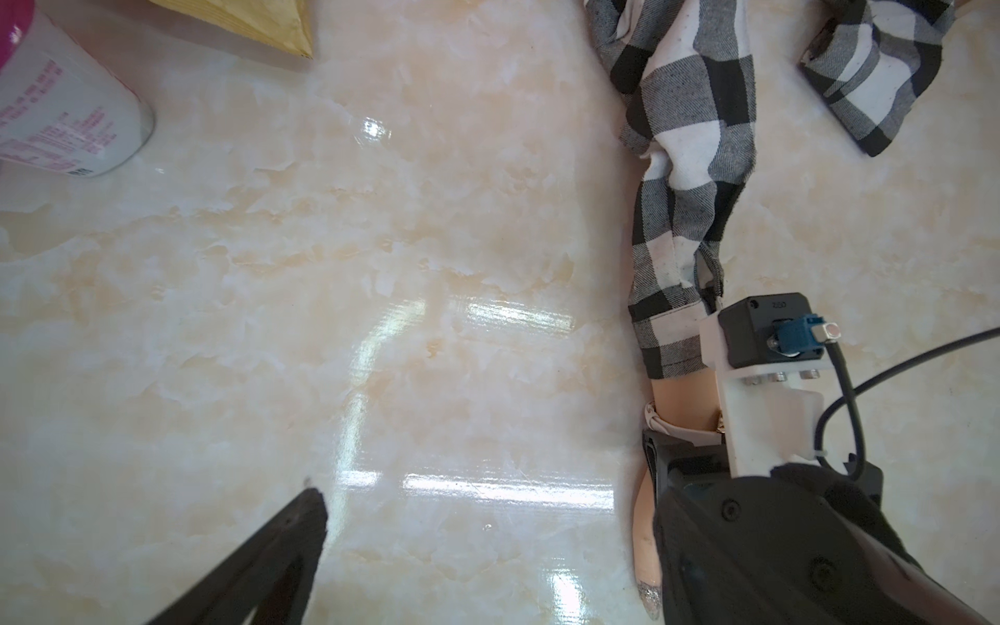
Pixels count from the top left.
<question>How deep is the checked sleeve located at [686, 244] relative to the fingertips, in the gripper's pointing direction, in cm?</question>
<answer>15.7 cm</answer>
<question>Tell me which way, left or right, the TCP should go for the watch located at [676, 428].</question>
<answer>right</answer>
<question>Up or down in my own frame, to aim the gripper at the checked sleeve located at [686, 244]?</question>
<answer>up</answer>
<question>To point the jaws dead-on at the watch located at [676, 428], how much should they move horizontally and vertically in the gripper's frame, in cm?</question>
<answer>12.0 cm right and 8.4 cm down</answer>
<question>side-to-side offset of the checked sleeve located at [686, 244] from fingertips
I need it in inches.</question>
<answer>4.9 in right</answer>
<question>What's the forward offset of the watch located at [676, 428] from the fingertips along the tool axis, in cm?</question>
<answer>11.1 cm</answer>
